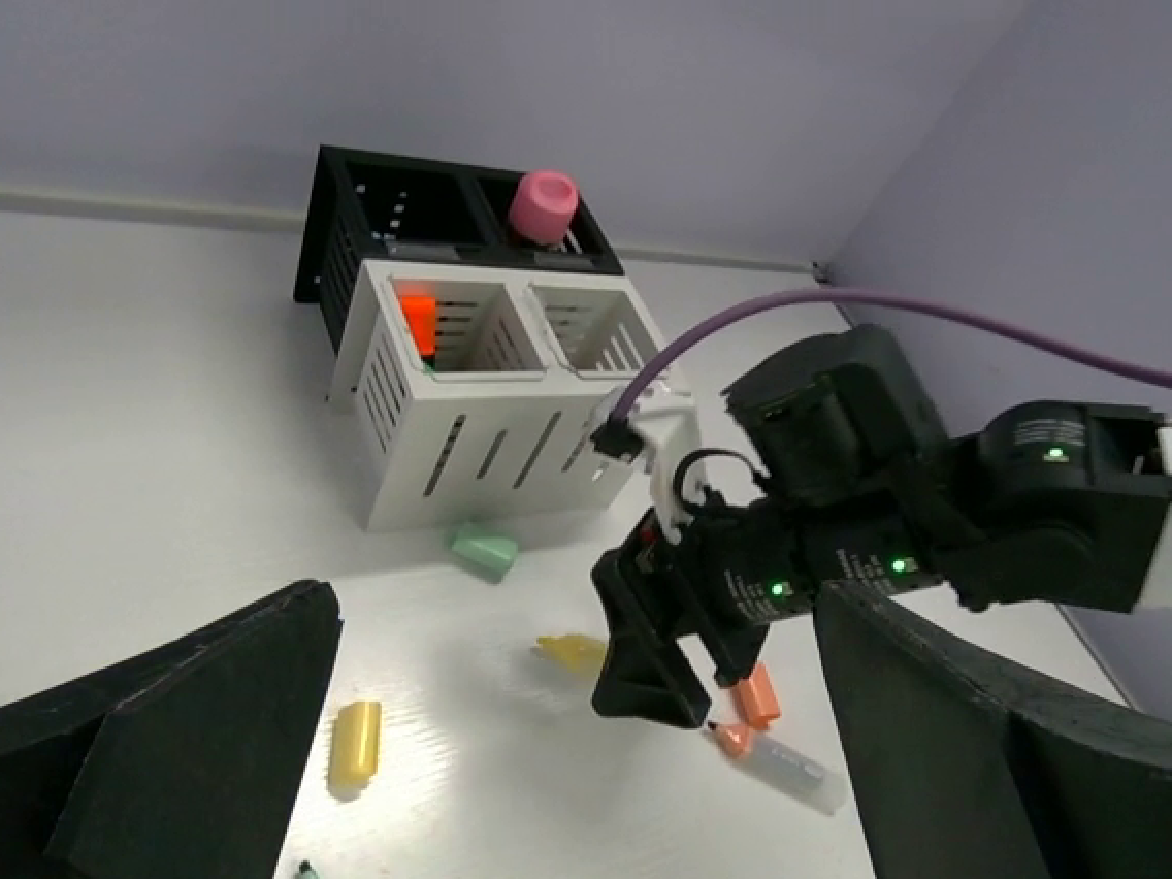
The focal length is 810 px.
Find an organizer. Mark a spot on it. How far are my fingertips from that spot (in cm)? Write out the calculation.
Where the fingertips would meet: pixel (574, 595), depth: about 14.9 cm
Organizer: pixel (487, 403), depth: about 44.2 cm
Forward = object depth - fingertip depth = 44.2 - 14.9 = 29.3 cm
Right of the fingertips: about -5.9 cm
Down from the fingertips: about -7.3 cm
Straight-line distance = sqrt(forward^2 + right^2 + down^2) = sqrt(29.3^2 + (-5.9)^2 + (-7.3)^2) = 30.8 cm
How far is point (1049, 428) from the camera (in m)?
0.319
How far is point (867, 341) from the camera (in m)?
0.323
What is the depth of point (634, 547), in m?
0.389
